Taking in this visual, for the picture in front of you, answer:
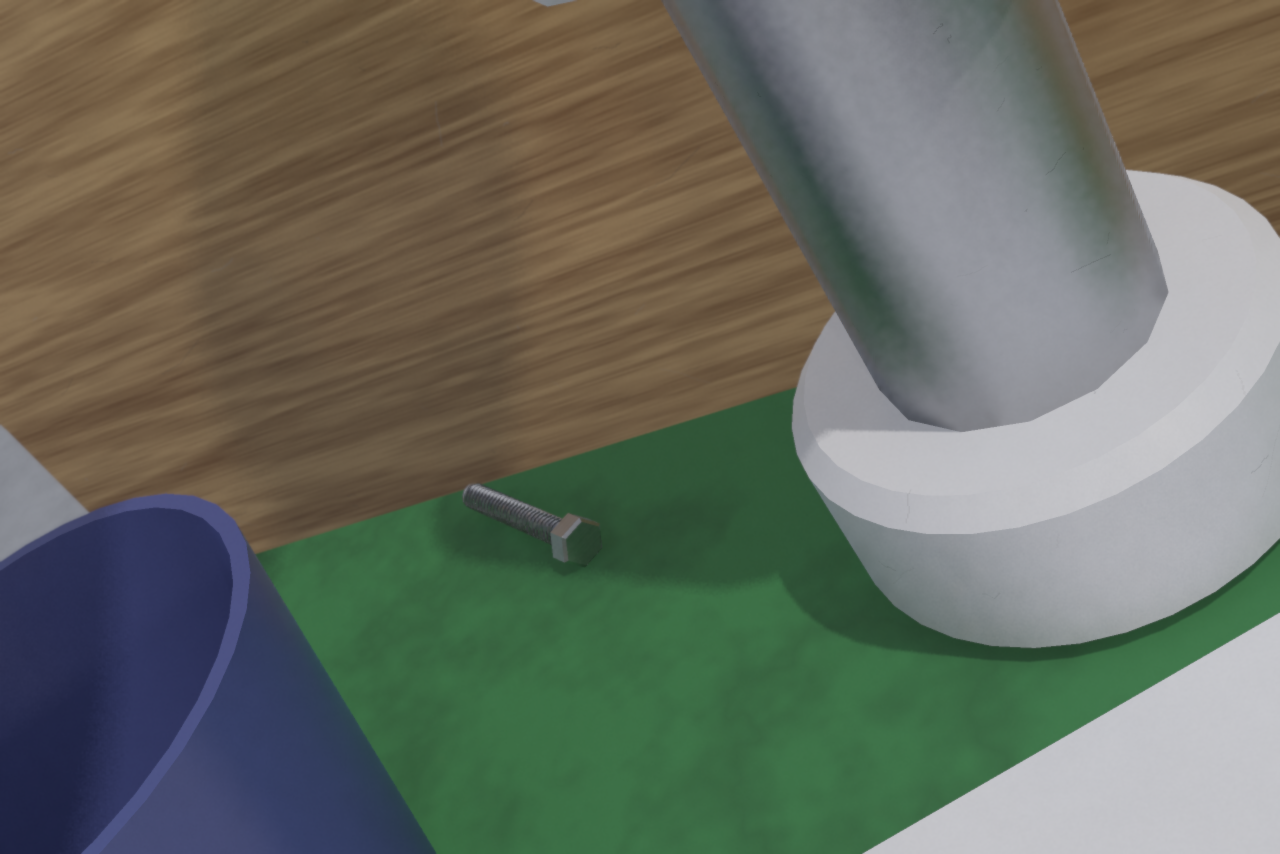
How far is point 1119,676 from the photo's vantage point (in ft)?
0.80

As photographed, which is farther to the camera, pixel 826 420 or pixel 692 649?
pixel 692 649

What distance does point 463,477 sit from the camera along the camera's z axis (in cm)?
58.9

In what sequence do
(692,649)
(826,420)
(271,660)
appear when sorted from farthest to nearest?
(692,649) > (826,420) > (271,660)

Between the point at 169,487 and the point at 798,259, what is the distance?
0.864 ft

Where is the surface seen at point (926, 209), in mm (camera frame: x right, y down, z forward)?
(38, -29, 217)

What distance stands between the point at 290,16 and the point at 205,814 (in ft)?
1.00

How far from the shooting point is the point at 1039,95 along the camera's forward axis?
0.702ft

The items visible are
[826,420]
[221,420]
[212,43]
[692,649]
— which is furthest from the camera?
[221,420]

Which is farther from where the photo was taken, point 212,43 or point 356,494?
point 356,494

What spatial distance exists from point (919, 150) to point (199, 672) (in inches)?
6.22

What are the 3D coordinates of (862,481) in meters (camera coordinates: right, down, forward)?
(0.034, 0.008, 0.249)

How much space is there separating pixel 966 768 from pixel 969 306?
0.233 ft

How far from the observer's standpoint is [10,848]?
28.0 centimetres

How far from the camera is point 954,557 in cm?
24.1

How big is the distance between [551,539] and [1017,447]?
0.377 feet

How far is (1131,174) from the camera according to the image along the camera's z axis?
0.886 feet

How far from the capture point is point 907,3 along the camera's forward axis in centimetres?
20.0

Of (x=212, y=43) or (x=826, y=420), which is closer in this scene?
(x=826, y=420)

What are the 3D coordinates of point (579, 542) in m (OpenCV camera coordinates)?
(-0.012, 0.023, 0.323)

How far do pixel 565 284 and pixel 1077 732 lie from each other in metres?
0.31

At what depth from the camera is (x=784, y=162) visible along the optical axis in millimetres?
222

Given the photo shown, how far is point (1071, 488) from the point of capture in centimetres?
22.8
